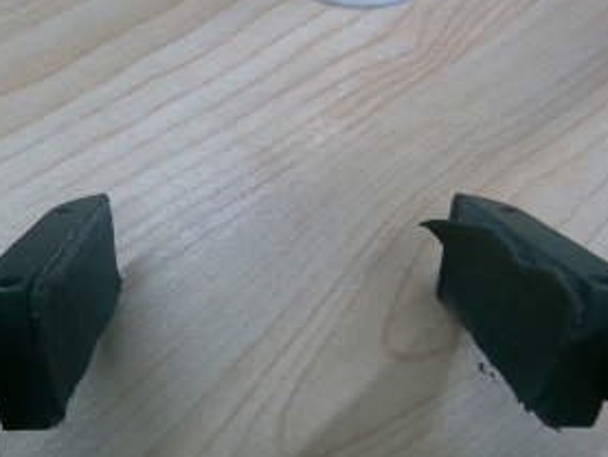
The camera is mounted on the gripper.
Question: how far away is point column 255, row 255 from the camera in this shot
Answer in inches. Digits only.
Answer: 4.5

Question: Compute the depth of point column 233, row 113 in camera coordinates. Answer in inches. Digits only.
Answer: 5.1

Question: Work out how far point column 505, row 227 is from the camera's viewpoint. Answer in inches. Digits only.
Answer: 3.4

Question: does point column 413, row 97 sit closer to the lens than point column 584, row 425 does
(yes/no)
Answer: no

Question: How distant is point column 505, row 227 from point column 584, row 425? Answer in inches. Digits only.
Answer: 1.3

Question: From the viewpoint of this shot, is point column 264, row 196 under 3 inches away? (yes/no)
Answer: no

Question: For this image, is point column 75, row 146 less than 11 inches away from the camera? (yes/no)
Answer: yes

